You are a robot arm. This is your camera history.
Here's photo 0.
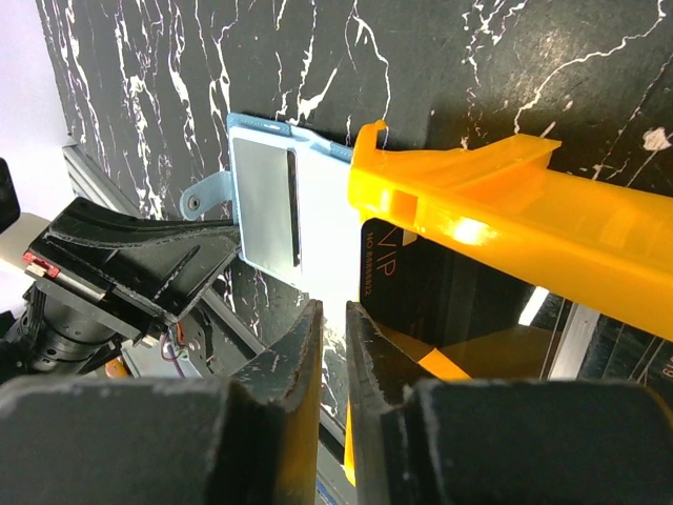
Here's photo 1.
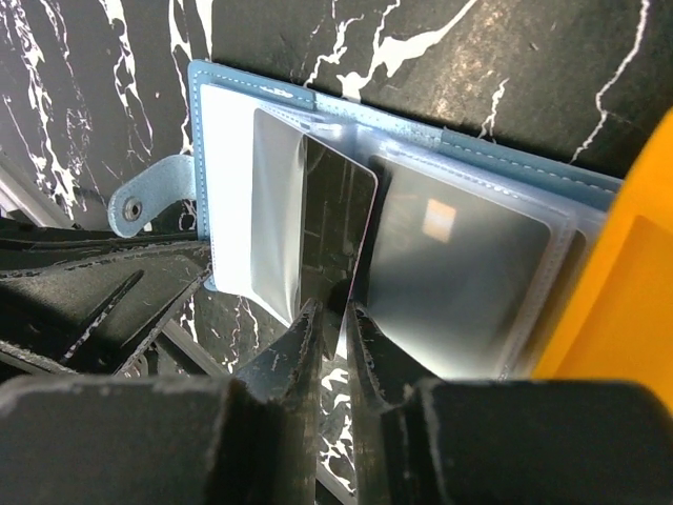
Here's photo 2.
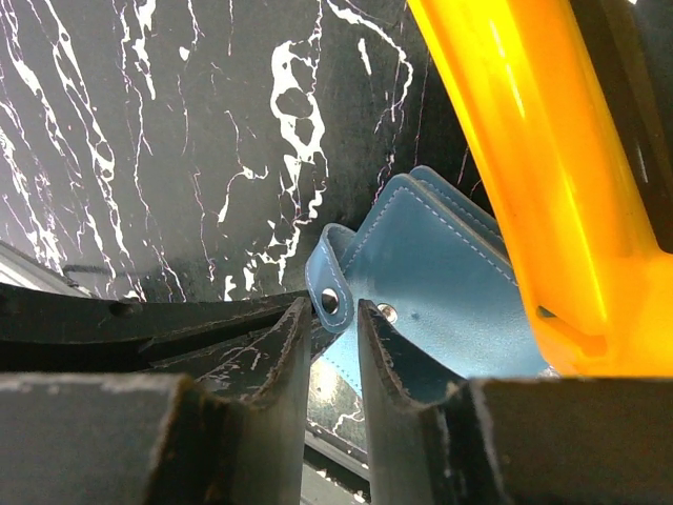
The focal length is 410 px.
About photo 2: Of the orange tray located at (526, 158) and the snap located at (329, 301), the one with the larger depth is the snap.
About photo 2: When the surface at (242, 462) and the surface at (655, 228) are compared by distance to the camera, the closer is the surface at (242, 462).
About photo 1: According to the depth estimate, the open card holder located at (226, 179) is 0.156 meters from the camera.
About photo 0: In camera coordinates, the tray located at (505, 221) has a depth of 0.075 meters.
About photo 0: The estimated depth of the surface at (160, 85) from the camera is 0.319 meters.
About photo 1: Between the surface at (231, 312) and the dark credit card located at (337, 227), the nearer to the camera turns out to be the dark credit card located at (337, 227).
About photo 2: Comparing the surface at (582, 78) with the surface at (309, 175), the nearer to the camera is the surface at (582, 78).
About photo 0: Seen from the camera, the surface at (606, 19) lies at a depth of 0.116 meters.
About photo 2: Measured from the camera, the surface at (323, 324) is 0.153 meters away.
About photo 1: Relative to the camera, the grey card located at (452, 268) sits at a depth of 0.114 meters.
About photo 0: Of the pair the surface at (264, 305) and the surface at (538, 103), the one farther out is the surface at (264, 305).
